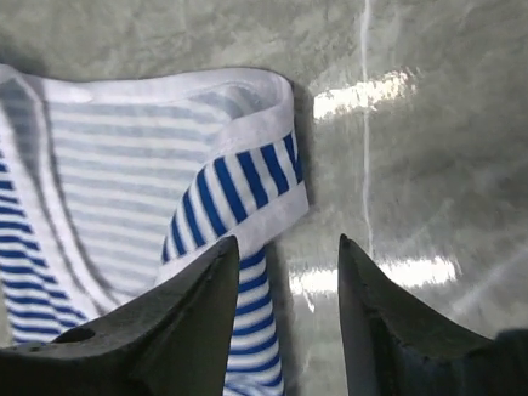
The fabric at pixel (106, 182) appears at a camera distance of 23.7cm.
In the left-right direction, the fabric is displaced from the claw by 9.4cm left.
